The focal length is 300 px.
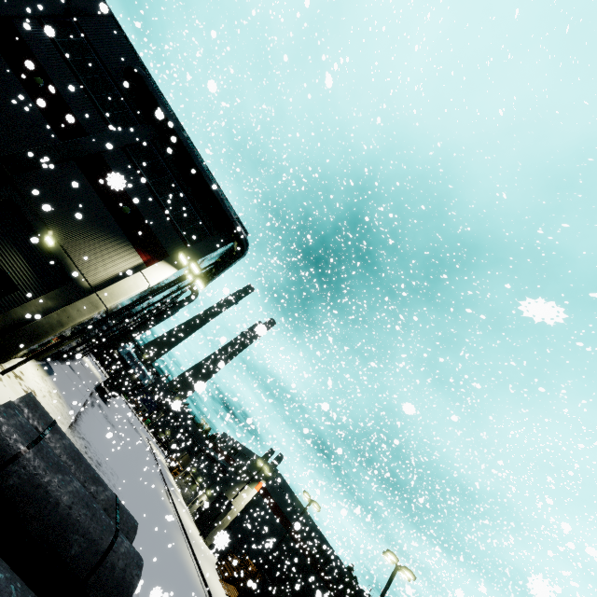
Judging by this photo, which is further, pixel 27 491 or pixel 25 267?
pixel 25 267

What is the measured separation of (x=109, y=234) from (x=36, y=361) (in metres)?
11.3

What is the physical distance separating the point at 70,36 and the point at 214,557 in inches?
1823

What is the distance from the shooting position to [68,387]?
24.1 m

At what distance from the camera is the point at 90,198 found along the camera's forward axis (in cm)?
1688

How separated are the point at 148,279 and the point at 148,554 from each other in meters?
14.7

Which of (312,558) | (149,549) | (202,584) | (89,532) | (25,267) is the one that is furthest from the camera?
(312,558)

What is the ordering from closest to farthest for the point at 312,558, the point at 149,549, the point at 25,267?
the point at 25,267 → the point at 149,549 → the point at 312,558

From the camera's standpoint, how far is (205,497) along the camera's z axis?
42.9 m

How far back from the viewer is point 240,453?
157 feet

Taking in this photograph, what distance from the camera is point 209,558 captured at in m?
29.7

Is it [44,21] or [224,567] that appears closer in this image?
[44,21]

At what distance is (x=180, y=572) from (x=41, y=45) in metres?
32.3

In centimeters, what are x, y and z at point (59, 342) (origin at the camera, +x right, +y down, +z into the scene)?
(-1152, 213, 1437)

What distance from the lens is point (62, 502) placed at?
2.89 meters

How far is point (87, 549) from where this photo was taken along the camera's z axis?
9.45 ft

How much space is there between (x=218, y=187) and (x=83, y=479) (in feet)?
66.0

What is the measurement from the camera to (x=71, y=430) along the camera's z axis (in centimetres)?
1784

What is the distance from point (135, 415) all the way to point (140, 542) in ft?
224

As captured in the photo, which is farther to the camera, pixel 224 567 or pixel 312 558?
pixel 312 558

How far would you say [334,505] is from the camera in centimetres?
994

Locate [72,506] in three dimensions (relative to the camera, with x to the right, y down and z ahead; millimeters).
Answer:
(-2231, 2056, 2943)

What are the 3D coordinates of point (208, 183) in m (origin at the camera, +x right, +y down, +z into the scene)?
(-5.82, -7.45, 19.30)
